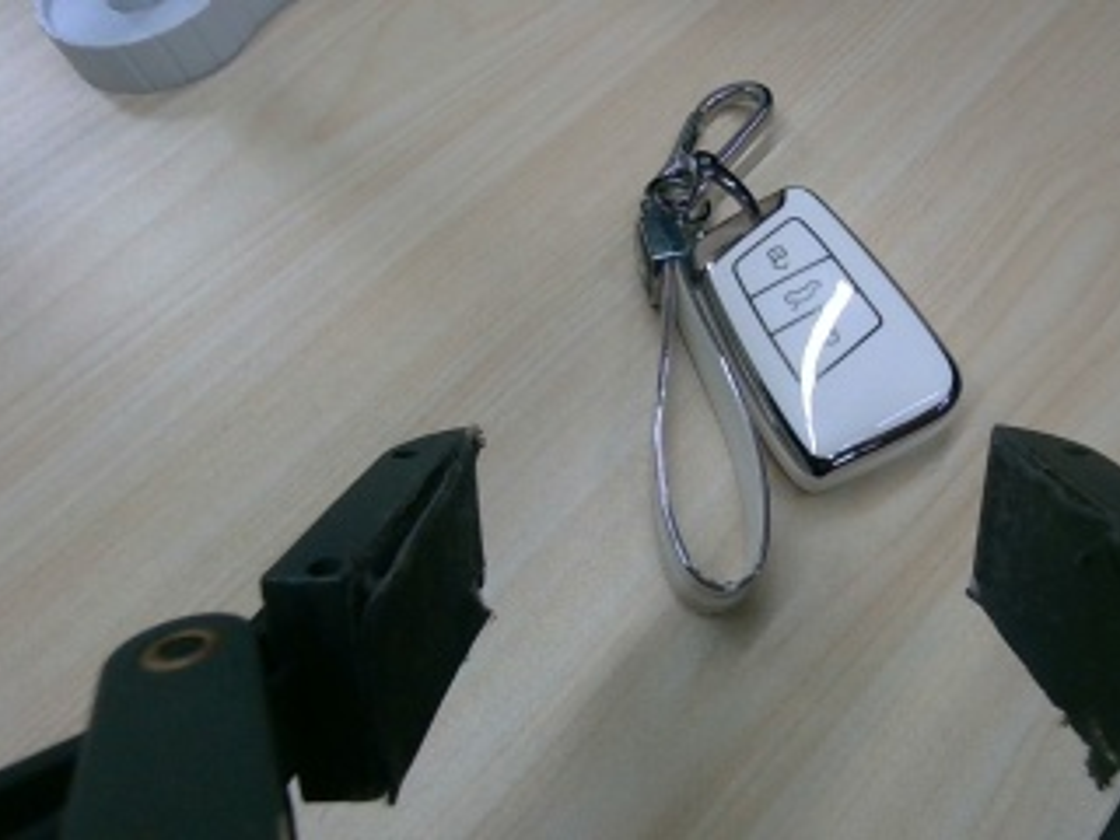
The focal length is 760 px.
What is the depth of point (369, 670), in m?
0.07
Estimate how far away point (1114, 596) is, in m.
0.07
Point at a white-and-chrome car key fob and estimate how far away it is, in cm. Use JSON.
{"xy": [845, 369], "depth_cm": 15.1}
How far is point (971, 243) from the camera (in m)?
0.18
